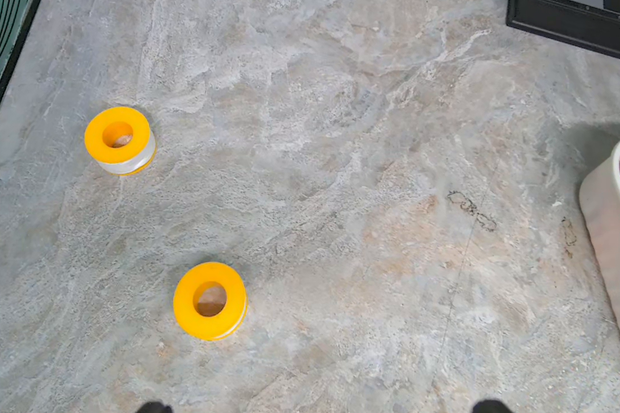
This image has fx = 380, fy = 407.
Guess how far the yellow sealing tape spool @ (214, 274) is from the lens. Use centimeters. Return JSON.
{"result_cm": 33.1}

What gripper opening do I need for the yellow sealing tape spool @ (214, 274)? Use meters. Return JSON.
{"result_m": 0.061}

